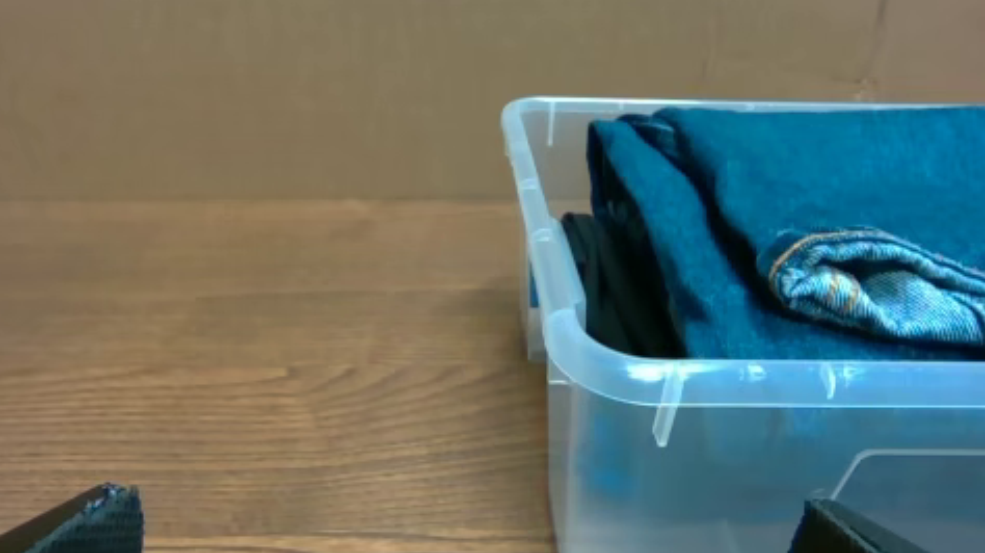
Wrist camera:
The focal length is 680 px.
Where does the jeans at pixel column 861, row 233 sit laterally compared with the fingertips? Reply in plain English.
Estimate: 14.3 cm right.

Tell me how much farther the gripper must advance to line up with the jeans at pixel column 861, row 233. Reply in plain English.
Around 15.6 cm forward.

